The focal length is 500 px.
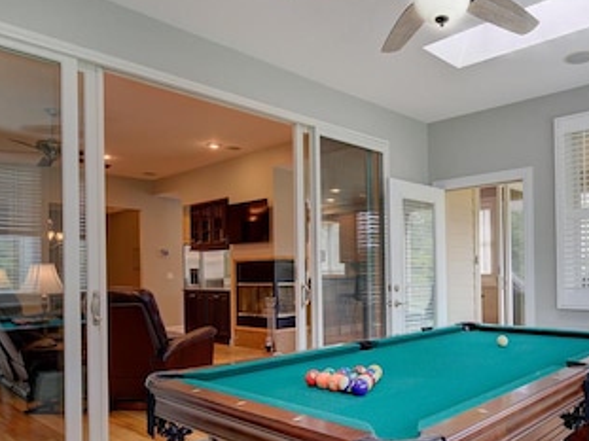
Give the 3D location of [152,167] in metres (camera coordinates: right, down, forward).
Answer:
(-2.03, -0.75, 8.31)

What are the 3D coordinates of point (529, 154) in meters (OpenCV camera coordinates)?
(2.12, -0.60, 4.27)

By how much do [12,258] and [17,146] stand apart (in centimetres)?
57

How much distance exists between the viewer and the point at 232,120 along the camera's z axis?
18.7 feet

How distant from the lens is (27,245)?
2.90 metres

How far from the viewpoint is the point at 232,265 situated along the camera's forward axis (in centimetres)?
782

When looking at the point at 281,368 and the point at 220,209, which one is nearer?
the point at 281,368

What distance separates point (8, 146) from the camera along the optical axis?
291 cm

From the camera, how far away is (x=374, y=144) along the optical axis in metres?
4.60

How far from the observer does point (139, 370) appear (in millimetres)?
4369

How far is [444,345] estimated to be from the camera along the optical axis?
8.13 ft

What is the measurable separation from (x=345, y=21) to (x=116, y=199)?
6857 millimetres

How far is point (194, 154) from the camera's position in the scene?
7433 millimetres

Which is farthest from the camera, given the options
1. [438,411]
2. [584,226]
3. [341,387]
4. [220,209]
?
[220,209]

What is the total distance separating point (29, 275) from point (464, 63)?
3100 millimetres

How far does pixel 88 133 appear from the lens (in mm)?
3092

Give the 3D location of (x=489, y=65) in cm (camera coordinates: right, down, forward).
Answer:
(147, -115, 366)

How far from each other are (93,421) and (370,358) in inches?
64.7

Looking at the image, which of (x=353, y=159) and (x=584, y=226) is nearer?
(x=584, y=226)

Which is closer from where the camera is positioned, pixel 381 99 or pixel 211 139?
pixel 381 99

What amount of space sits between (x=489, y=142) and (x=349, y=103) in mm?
1392

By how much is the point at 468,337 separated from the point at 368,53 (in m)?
2.09

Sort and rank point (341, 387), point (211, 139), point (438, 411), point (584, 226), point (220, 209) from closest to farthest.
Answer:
1. point (438, 411)
2. point (341, 387)
3. point (584, 226)
4. point (211, 139)
5. point (220, 209)
